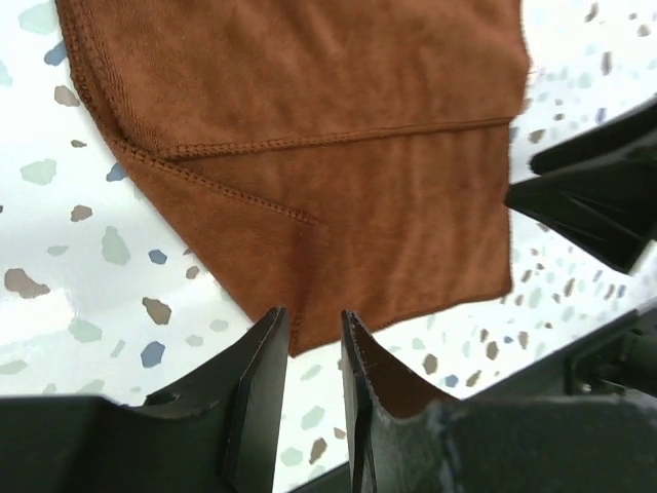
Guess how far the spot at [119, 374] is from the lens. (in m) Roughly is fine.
The spot at [119, 374] sits about 0.22 m away.
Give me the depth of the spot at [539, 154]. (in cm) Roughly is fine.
Depth: 27 cm.
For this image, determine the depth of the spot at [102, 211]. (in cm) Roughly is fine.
20 cm.
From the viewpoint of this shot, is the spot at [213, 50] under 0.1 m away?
no
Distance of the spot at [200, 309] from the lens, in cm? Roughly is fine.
The camera is 23 cm from the spot at [200, 309].
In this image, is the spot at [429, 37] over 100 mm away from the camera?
yes
